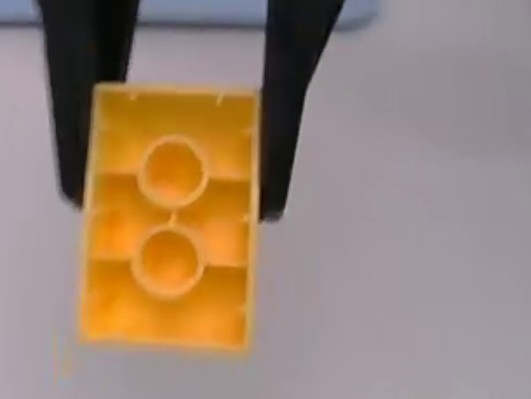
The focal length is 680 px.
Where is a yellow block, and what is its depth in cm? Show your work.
Location: (173, 162)
Opposite edges: (164, 345), (177, 89)
Apparent size = √((177 − 164)² + (345 − 89)²) = 256 px
True size ≈ 4.7 cm
Depth = focal length × true size / apparent size = 680 × 4.7 / 256 = 12.5 cm
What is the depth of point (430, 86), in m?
0.48
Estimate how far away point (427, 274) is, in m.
0.39
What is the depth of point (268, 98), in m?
0.12
